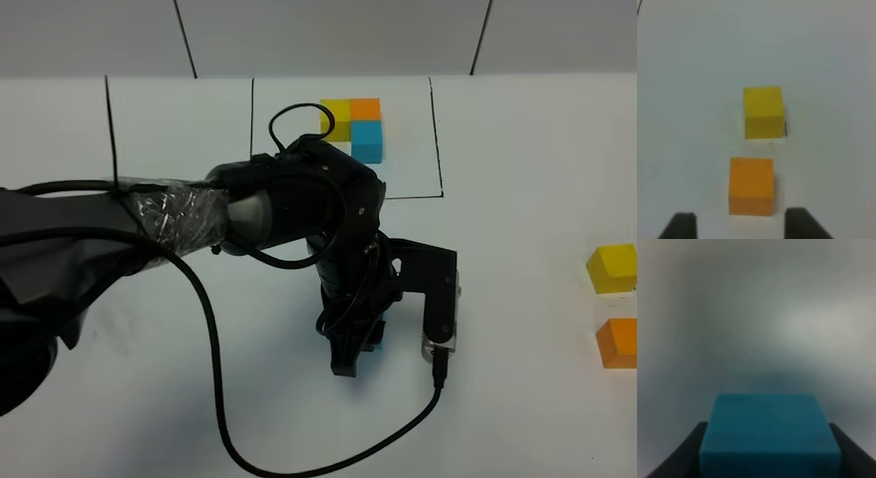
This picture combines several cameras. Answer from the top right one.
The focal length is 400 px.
how far r the fingers from the orange cube @ [752, 184]
A) 13.5 cm B) 4.1 cm C) 24.3 cm D) 7.5 cm
Answer: C)
